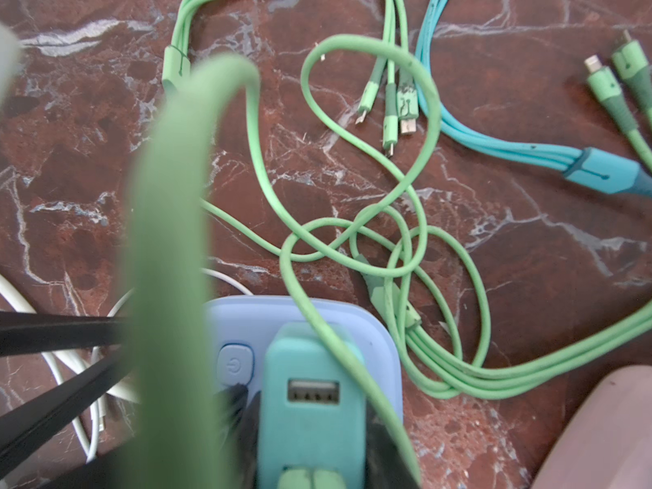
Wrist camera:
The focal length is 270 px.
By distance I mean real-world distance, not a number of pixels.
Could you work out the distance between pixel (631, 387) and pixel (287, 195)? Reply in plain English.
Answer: The distance is about 6.7 inches.
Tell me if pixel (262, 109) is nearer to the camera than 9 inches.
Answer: Yes.
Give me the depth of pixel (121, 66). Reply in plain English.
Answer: Its depth is about 6.7 inches.
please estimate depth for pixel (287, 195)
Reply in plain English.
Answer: Close to 6.1 inches.
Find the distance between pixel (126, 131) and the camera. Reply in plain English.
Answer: Maybe 6.5 inches.
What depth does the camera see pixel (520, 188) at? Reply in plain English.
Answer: Close to 5.8 inches.
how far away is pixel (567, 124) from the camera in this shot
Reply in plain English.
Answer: Around 5.9 inches.
